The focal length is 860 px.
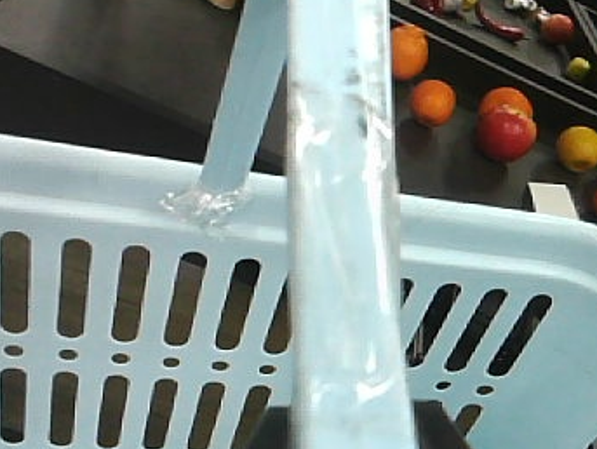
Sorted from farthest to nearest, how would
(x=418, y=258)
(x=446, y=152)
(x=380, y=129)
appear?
(x=446, y=152)
(x=418, y=258)
(x=380, y=129)

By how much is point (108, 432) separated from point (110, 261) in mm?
101

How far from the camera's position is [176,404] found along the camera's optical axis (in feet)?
1.018

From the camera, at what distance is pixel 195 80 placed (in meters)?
1.197

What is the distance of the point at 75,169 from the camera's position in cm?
23.7

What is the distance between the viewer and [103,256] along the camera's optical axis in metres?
0.257

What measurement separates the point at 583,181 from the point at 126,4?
0.851 meters

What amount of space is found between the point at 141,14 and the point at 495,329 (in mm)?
1087

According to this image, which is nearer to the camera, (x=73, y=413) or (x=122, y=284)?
(x=122, y=284)

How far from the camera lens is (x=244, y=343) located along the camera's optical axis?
0.290m

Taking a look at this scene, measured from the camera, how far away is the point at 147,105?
943 millimetres

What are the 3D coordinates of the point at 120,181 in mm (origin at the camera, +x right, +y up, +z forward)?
(-48, 11, 239)

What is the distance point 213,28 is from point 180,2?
0.075 metres

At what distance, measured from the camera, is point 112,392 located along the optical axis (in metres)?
0.320

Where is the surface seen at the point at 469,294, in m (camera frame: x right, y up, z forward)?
(0.056, -0.023, 0.279)

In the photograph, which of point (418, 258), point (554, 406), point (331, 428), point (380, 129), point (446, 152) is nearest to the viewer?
point (331, 428)

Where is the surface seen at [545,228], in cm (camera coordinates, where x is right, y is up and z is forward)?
(7.7, -0.1, 26.3)

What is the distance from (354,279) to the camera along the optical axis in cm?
10.5

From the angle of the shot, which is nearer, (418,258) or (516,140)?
(418,258)

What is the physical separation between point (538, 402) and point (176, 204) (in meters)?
0.148

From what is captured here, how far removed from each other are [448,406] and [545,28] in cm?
201.9

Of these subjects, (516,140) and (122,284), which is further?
(516,140)

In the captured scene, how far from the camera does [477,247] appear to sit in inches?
10.43
